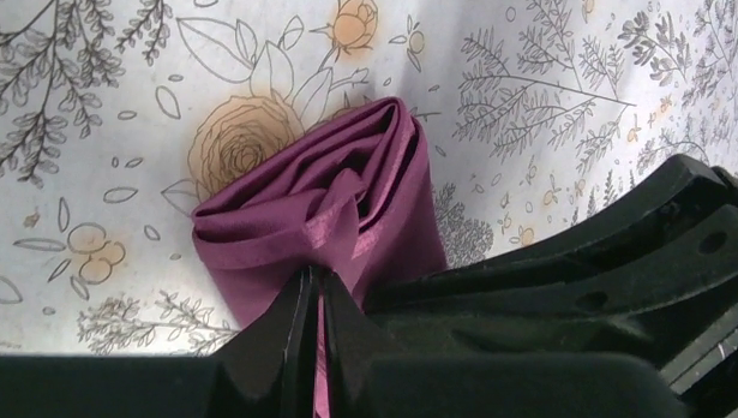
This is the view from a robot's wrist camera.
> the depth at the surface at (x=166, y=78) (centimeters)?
About 13.2 cm.
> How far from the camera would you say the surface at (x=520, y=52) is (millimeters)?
About 230 mm.
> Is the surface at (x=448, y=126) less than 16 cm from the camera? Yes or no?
No.
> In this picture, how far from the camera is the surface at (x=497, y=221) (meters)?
About 0.261 m.
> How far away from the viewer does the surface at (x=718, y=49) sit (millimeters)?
About 384 mm.
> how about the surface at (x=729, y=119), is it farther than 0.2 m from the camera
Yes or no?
Yes.
